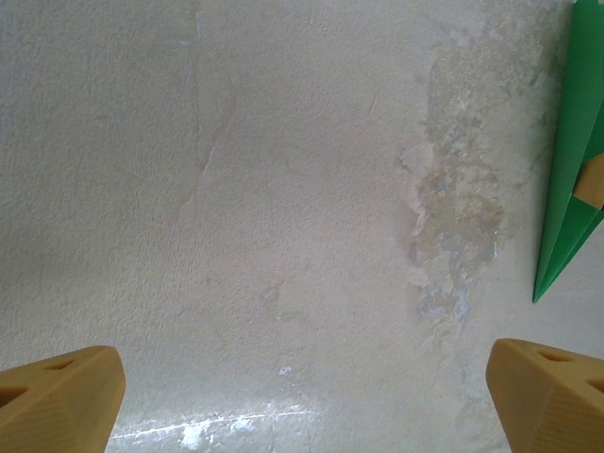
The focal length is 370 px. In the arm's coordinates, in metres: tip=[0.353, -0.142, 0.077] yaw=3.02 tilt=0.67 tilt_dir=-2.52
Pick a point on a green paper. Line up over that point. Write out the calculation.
Green paper: pixel (571, 219)
Going straight down, the gripper lands at: (224, 307)
Error right in the image ≈ 0.222 m
Error up in the image ≈ 0.036 m
Image right, in the arm's axes = (cos(yaw), sin(yaw)) = (cos(3.02), sin(3.02)) = (-0.993, 0.121)
Image up, in the arm's axes = (-sin(yaw), cos(yaw)) = (-0.121, -0.993)
Move = error right × image right + error up × image up = 0.222 × (-0.993, 0.121) + 0.036 × (-0.121, -0.993) = (-0.225, -0.009) m
Goal = tip + move = (0.353, -0.142) + (-0.225, -0.009) = (0.128, -0.151) m
Distance to move = √((-0.225)² + (-0.009)²) = 0.225 m
Lined up already (within 0.02 m)? 0.225 ≥ 0.02, so no
